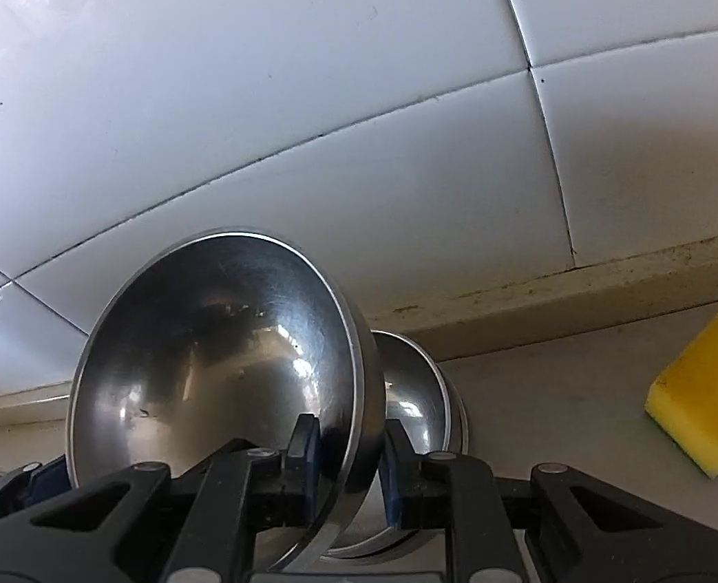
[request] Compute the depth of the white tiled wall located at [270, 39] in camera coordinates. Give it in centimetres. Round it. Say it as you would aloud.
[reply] sixteen centimetres
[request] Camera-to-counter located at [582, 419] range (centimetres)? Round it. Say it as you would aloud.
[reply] twenty-five centimetres
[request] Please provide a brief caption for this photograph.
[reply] Robotic gripper at work on a counter
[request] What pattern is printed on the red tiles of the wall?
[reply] The wall tiles are not red but plain white, and they bear no printed pattern.
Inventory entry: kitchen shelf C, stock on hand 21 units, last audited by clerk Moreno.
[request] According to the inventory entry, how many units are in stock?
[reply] The inventory entry lists 21 units in stock.
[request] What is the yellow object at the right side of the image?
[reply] A sponge
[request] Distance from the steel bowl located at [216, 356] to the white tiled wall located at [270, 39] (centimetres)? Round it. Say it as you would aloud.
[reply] eleven centimetres
